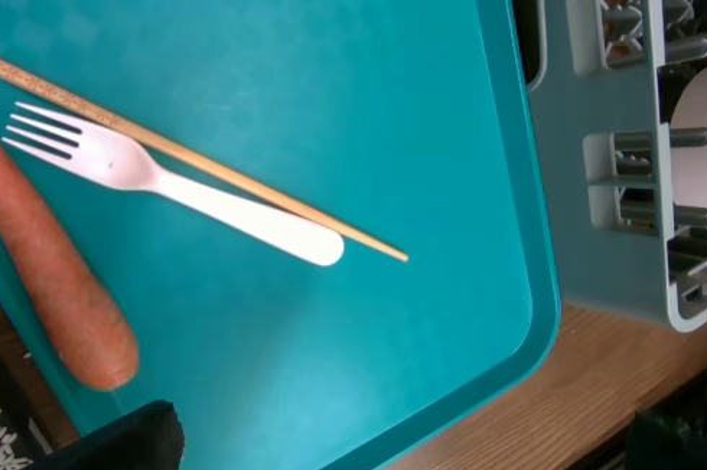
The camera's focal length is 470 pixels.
Relative to the gripper, the teal tray near [351, 98] is on the left.
The distance separating the carrot near [88, 330] from the fingertips is 17.7 cm.
Only counting the approach direction, the teal tray near [351, 98] is forward of the fingertip plane by 20.9 cm.
In the wrist camera image, pointing straight at the teal tray near [351, 98] requires the gripper to move up.
